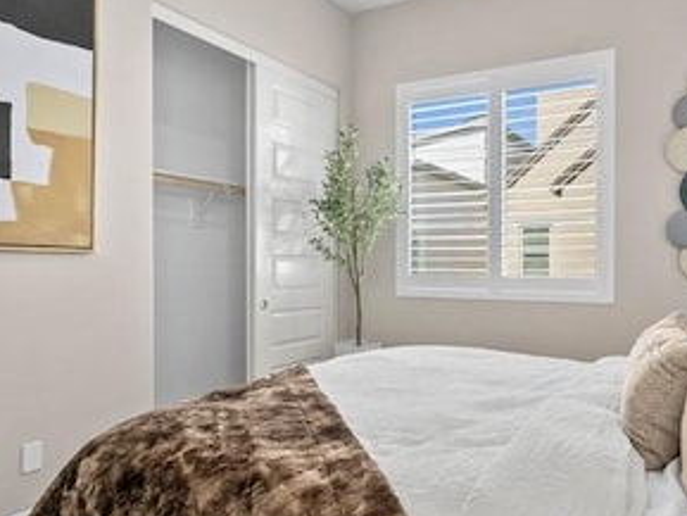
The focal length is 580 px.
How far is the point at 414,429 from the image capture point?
137 cm

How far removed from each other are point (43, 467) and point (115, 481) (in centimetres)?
164

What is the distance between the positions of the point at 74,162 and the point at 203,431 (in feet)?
5.85

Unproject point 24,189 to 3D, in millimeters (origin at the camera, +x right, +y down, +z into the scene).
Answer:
(-1171, -268, 2515)

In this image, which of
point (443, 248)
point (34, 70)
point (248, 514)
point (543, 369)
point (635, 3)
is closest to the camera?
point (248, 514)

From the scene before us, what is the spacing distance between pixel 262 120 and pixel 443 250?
141 cm

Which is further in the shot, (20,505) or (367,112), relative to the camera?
(367,112)

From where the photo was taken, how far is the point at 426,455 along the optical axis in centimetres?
120

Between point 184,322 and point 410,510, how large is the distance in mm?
3058

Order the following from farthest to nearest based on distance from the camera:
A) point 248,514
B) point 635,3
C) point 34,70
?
point 635,3
point 34,70
point 248,514

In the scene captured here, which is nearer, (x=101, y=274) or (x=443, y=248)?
(x=101, y=274)

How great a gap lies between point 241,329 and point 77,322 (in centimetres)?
157

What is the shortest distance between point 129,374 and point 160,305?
853 mm

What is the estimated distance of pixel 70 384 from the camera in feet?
8.85

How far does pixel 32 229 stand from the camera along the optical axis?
2.54 metres

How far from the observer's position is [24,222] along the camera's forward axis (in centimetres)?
251

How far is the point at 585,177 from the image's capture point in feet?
10.8

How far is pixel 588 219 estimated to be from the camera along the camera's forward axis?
3.29 meters

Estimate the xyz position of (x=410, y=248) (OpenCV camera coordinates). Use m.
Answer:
(0.51, -0.07, 4.03)

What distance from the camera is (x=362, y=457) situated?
117 cm

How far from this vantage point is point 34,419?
2585mm

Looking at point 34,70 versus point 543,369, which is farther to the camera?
point 34,70

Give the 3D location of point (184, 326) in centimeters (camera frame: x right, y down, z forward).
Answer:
(-92, 43, 389)
